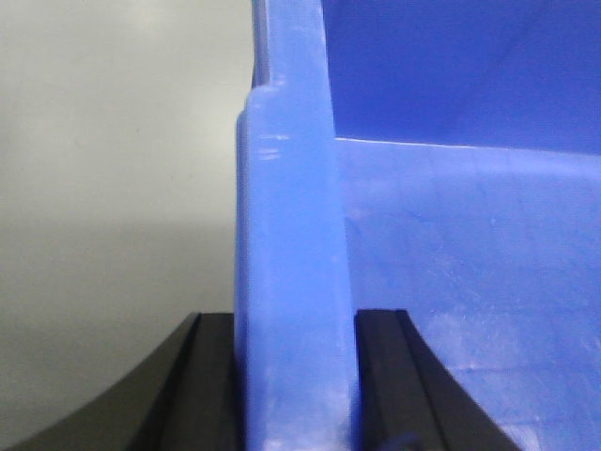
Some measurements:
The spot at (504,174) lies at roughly 33 cm from the camera.
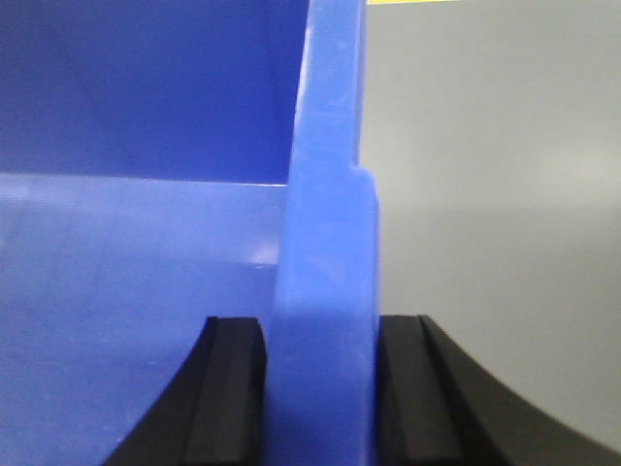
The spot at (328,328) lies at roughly 10 cm from the camera.
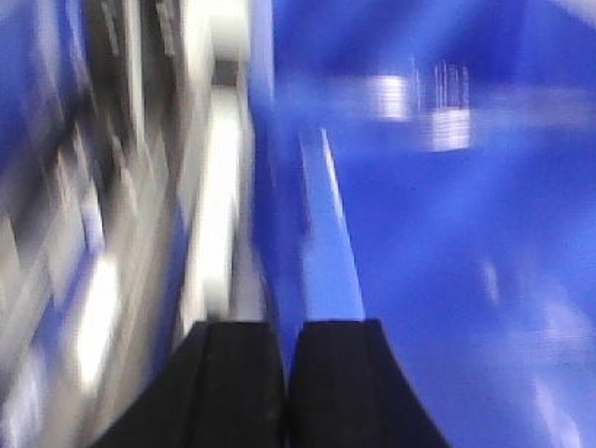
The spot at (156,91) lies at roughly 84 cm from the camera.
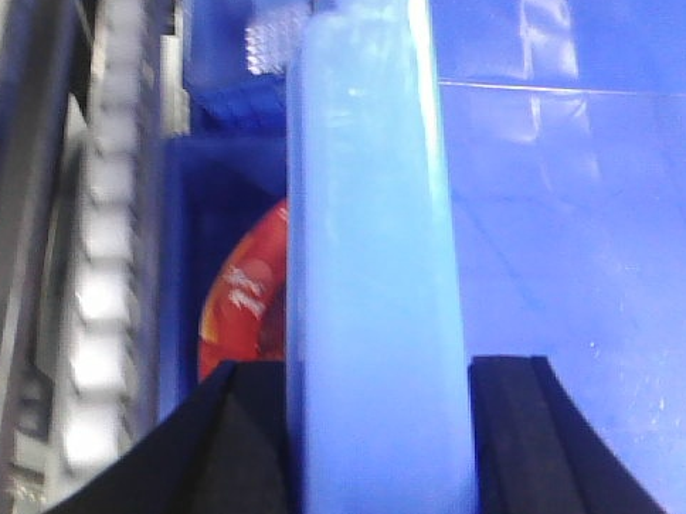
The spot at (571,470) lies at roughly 8 cm from the camera.
